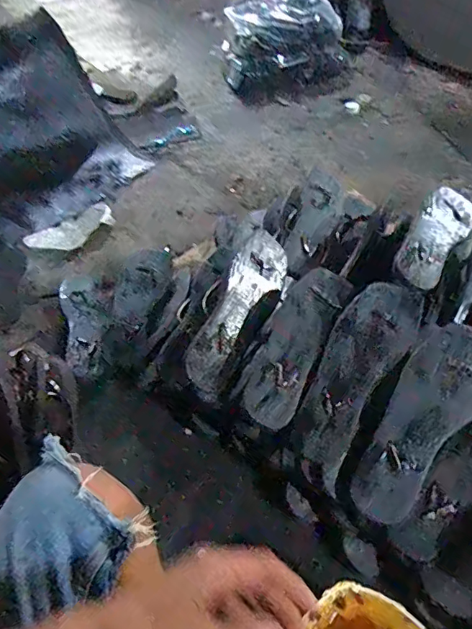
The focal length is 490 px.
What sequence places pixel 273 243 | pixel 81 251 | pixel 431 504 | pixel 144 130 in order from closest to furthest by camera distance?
1. pixel 431 504
2. pixel 273 243
3. pixel 81 251
4. pixel 144 130

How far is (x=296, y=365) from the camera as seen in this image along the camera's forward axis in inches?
24.81

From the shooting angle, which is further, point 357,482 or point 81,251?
point 81,251

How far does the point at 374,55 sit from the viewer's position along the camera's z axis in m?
1.613

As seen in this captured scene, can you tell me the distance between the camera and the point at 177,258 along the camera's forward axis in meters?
1.073

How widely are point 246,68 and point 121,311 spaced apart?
44.84 inches

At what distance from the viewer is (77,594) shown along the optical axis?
411 mm

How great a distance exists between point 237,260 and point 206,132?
0.933 meters

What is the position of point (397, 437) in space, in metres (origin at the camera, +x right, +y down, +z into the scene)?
(0.190, 0.144, 0.573)

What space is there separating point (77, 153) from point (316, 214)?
76.9cm

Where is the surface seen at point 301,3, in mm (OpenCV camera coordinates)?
(224, -1054, 1657)

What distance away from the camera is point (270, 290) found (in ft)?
2.368

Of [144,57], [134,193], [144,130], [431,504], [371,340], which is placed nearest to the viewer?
[431,504]

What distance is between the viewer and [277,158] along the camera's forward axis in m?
1.373

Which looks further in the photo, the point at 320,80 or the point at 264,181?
the point at 320,80

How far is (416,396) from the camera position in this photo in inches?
23.16

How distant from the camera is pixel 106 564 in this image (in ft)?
1.396

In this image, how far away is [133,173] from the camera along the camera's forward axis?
136.6cm

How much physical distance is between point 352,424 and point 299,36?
1455 millimetres

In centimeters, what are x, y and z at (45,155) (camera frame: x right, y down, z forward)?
(-48.2, -40.4, 123.6)

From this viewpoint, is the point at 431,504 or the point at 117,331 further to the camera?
the point at 117,331

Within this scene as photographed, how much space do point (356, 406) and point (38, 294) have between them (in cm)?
75.3

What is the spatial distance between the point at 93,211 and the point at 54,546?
93.9 centimetres
